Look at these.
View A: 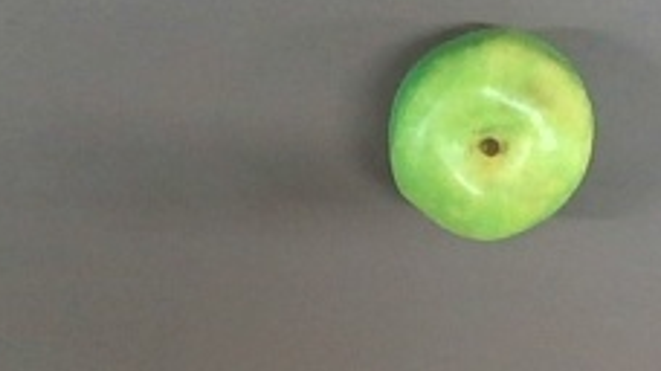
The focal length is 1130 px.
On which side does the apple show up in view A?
right
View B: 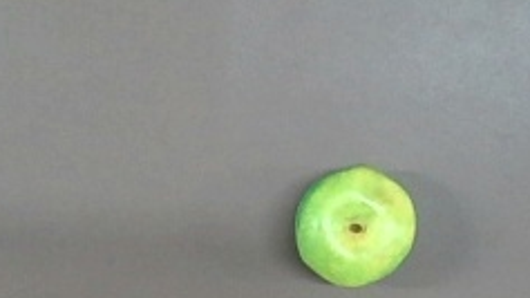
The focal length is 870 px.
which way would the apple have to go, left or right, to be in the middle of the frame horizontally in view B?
left
